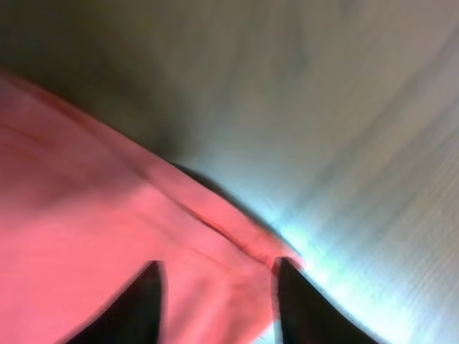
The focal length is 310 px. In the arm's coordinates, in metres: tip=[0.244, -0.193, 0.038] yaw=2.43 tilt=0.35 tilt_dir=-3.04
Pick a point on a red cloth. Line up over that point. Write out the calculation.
Red cloth: at (53, 205)
Spot straight below the gripper: (189, 226)
Offset right in the image: about -0.058 m
Offset up in the image: about 0.013 m
Image right, in the arm's axes = (cos(yaw), sin(yaw)) = (cos(2.43), sin(2.43)) = (-0.757, 0.653)
Image up, in the arm's axes = (-sin(yaw), cos(yaw)) = (-0.653, -0.757)
Move = offset right * image right + offset up * image up = -0.058 * (-0.757, 0.653) + 0.013 * (-0.653, -0.757) = (0.035, -0.048) m
New position = tip + move = (0.244, -0.193) + (0.035, -0.048) = (0.279, -0.241) m
Distance to move = sqrt(0.035^2 + (-0.048)^2) = 0.059 m
Lined up already (within 0.02 m)? 0.059 >= 0.02, so no
